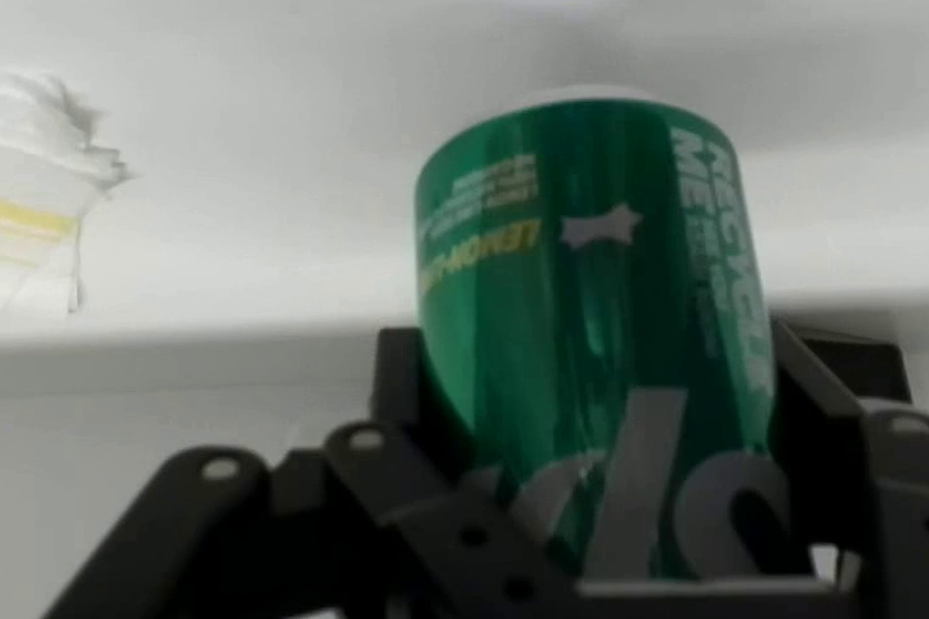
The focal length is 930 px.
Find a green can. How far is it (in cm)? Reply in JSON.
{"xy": [589, 291], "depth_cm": 13.2}
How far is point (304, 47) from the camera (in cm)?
19.4
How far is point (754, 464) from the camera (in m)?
0.127
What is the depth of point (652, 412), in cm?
12.6
